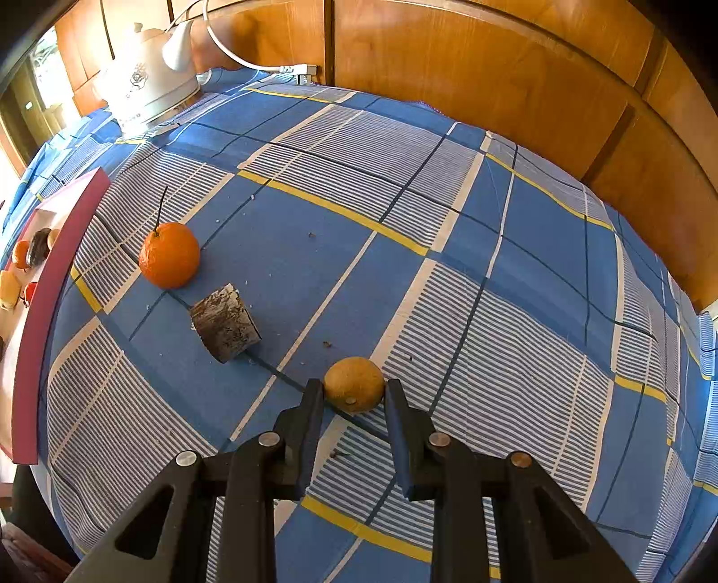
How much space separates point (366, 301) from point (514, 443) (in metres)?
0.118

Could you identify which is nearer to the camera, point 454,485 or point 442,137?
point 454,485

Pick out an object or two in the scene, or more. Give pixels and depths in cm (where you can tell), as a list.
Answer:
- small yellow-brown fruit (355,379): 11.5 cm
- blue checked cloth (449,202): 18.8 cm
- stem (158,217)
- tray (59,251)

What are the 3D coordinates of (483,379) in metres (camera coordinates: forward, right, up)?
(0.137, 0.072, -0.037)

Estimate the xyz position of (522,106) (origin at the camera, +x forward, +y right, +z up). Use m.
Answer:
(0.212, 0.202, 0.246)

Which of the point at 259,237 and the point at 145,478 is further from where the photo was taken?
the point at 259,237

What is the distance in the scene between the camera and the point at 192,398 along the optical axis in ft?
0.410

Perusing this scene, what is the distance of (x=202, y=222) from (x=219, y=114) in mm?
191

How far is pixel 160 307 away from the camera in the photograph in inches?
5.71

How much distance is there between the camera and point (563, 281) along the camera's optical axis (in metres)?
0.166

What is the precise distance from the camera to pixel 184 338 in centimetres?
13.8

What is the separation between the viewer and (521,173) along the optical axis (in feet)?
0.709

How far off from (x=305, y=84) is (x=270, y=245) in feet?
1.038

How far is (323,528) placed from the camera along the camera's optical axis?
0.334ft

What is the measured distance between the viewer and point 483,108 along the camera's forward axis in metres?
0.243

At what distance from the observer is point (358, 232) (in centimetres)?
17.3

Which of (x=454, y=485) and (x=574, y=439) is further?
(x=574, y=439)

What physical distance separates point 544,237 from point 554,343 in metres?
0.094
